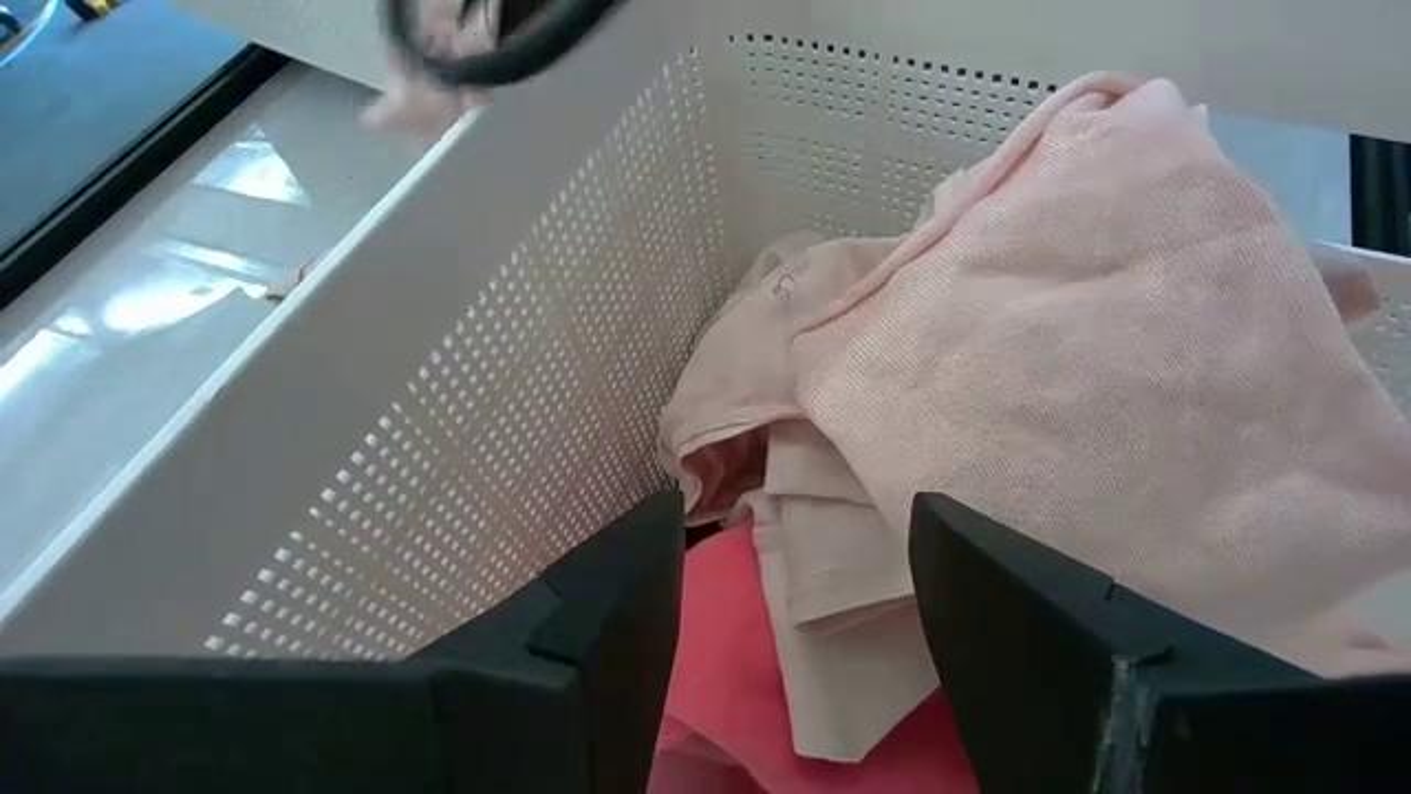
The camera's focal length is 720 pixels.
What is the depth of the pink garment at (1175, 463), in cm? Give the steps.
Actual size ≈ 10.3 cm
Opposite edges: (938, 203), (1314, 615)
Size in pixels = √((1314 − 938)² + (615 − 203)²) = 558 px
Distance = focal length × actual size ÷ size in pixels = 720 × 10.3 ÷ 558 = 13.3 cm
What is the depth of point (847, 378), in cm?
14.7
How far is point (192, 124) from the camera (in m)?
0.504
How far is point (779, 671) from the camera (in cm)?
15.1
